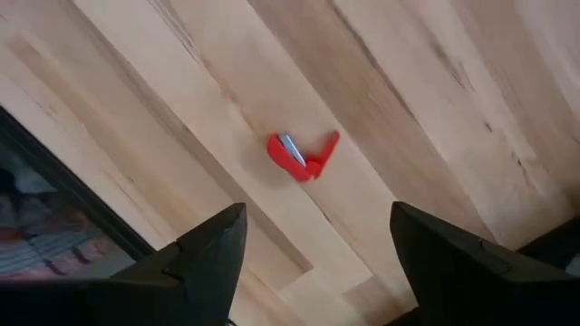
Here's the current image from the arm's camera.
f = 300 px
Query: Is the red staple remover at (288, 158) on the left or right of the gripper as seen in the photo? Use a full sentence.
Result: The lateral correction needed for the red staple remover at (288, 158) is to the left.
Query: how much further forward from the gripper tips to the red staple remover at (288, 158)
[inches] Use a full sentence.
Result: The remaining forward travel before the fingers are even with the red staple remover at (288, 158) is 3.7 inches.
